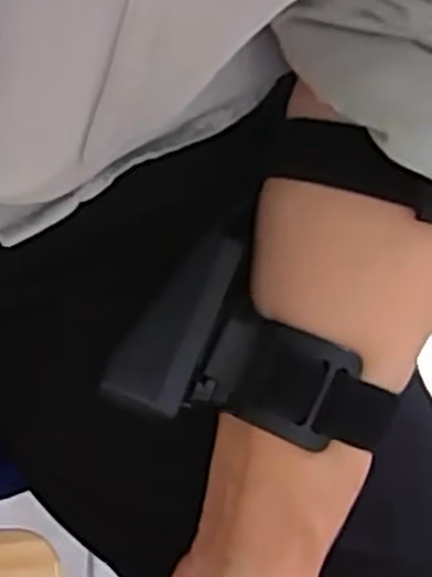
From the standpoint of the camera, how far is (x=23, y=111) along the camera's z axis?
0.635 ft

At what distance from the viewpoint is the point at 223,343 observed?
0.991 feet

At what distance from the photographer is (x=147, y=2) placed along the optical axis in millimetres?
174

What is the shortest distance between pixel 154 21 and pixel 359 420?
0.159 m

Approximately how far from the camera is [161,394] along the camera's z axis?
29.2cm

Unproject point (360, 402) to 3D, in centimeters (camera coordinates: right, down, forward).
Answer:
(4.9, 3.9, 28.8)

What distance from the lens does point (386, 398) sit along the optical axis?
29.1 cm

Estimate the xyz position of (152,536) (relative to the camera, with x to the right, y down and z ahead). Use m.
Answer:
(-0.029, 0.113, 0.373)

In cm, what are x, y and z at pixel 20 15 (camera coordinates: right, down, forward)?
(-4.0, -5.4, 18.0)

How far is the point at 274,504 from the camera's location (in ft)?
0.916

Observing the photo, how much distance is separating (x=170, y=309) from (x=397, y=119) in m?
0.096

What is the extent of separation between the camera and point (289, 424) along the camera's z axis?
27.9cm

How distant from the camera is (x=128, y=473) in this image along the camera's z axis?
38.1cm

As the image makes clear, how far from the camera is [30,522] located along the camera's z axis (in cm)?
41.1

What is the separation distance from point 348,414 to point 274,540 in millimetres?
49

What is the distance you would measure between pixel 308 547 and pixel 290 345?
6.8 centimetres
